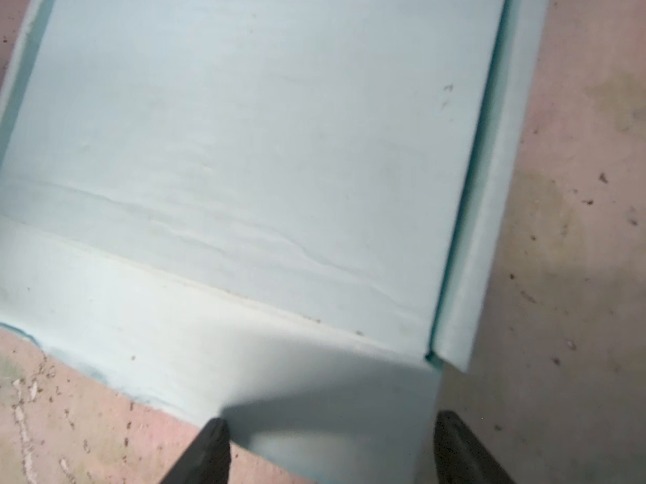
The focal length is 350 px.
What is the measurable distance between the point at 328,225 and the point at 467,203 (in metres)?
0.032

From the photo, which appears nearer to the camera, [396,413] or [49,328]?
[396,413]

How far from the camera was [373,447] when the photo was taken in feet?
0.274

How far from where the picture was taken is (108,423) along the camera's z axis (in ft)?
0.469

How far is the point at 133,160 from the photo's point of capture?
0.104 m

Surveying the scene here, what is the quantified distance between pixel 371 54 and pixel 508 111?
0.117 ft

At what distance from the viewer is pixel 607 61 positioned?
110mm

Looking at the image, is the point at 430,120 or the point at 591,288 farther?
the point at 591,288

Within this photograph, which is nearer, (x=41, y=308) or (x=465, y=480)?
(x=465, y=480)

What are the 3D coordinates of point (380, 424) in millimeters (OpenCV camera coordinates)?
(13, 39, 82)

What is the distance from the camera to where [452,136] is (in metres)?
0.081

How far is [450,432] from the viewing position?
0.279 ft

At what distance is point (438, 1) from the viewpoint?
86mm

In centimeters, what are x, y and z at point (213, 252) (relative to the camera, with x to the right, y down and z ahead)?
(-2.9, 0.3, 9.4)

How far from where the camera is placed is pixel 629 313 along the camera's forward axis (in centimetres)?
10.2

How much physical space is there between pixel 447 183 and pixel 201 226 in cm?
6.4

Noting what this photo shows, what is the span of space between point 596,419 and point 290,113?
118 mm

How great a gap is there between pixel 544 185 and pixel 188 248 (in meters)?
0.109

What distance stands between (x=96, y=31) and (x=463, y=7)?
0.372 ft

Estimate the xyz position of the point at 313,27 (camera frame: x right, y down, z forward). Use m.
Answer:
(-0.002, -0.054, 0.094)

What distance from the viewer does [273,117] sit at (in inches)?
3.70
